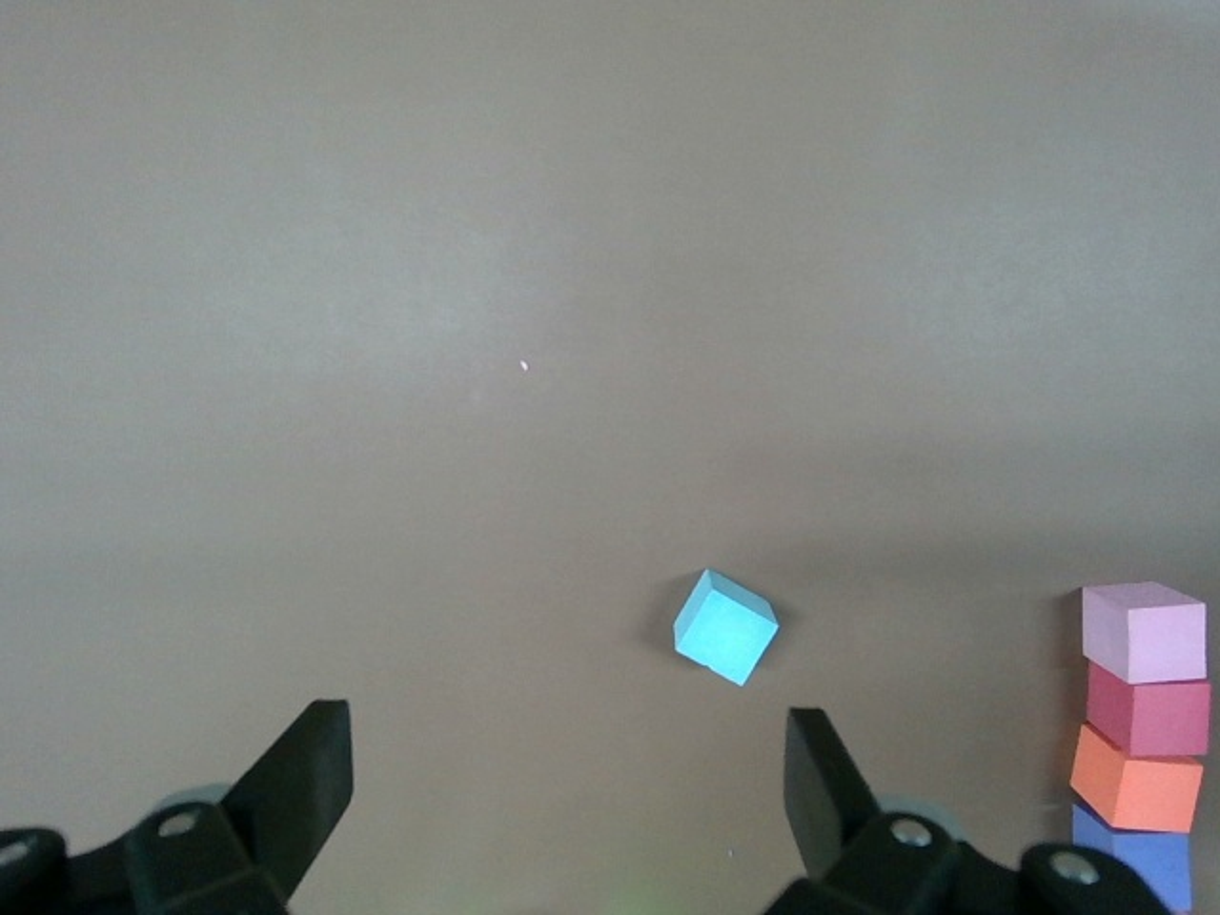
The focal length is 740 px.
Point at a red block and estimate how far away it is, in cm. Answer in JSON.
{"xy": [1150, 711], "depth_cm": 57.8}
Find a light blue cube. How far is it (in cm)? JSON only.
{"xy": [725, 628], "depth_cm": 58.2}
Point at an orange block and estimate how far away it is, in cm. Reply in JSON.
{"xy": [1137, 780], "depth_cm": 58.9}
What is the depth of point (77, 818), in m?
0.69
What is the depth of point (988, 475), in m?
0.62
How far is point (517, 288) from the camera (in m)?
0.61
